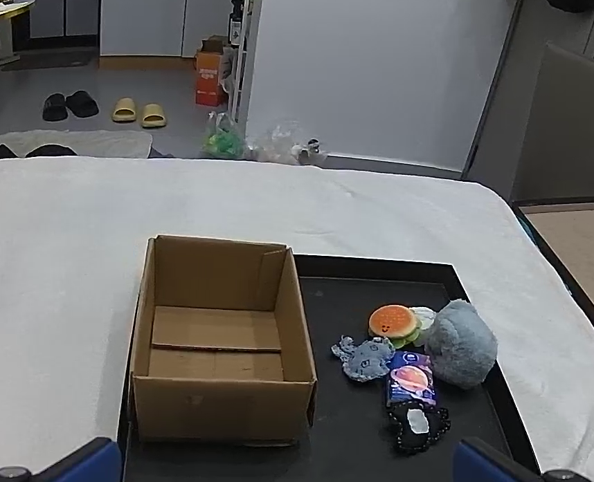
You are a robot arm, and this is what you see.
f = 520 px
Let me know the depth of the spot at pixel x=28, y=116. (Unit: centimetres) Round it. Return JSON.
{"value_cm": 219}
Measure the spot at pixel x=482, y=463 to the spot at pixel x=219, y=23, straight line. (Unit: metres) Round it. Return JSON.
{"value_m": 3.03}
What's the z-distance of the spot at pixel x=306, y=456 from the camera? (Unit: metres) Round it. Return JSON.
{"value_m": 0.47}
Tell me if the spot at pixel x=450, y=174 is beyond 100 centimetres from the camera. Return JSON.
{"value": true}
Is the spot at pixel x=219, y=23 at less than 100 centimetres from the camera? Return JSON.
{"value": false}
